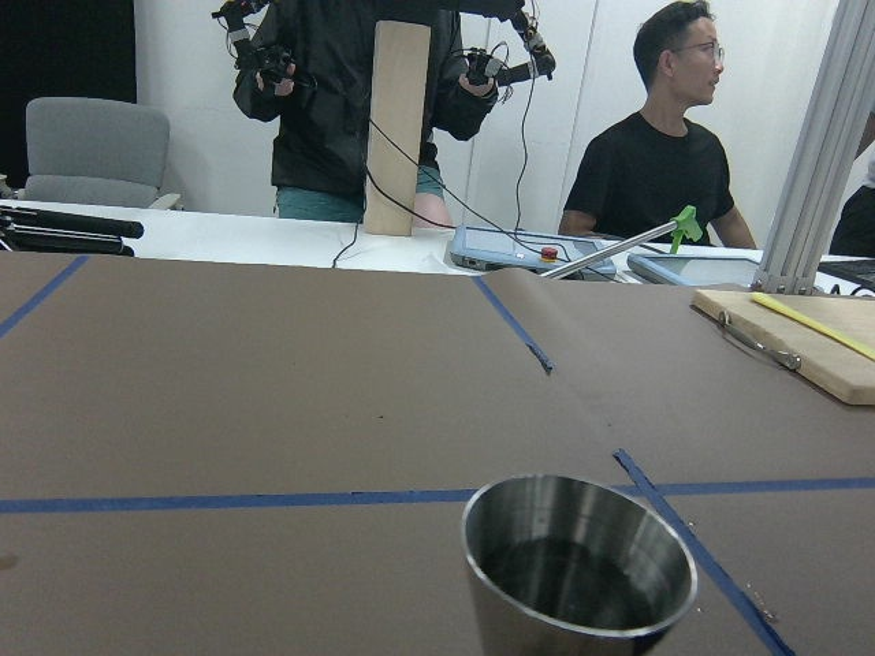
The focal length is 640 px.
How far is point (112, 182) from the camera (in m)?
2.032
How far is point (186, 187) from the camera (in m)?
2.362
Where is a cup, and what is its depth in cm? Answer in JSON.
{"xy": [579, 573], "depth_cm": 15.2}
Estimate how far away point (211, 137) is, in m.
2.309
